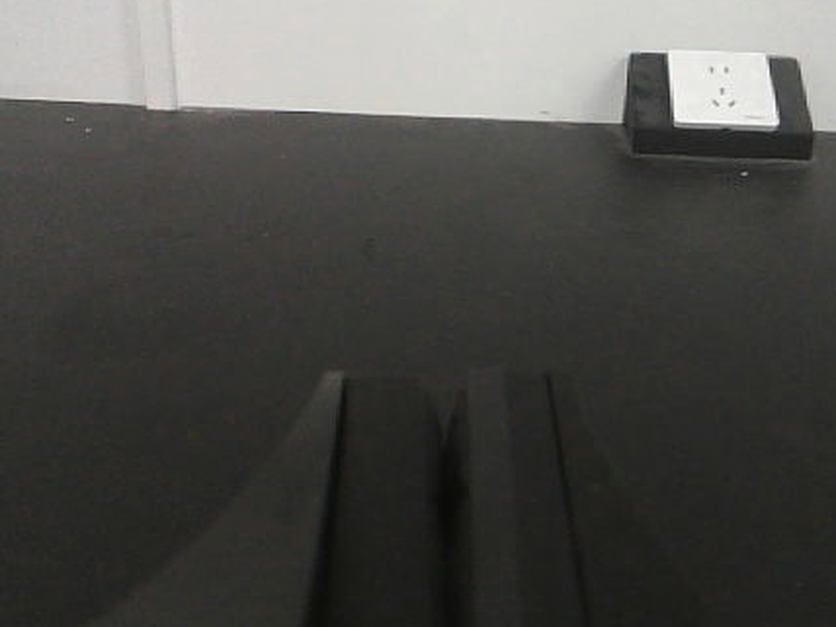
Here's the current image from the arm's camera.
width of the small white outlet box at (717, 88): 8.6 cm
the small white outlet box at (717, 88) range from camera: 81.0 cm
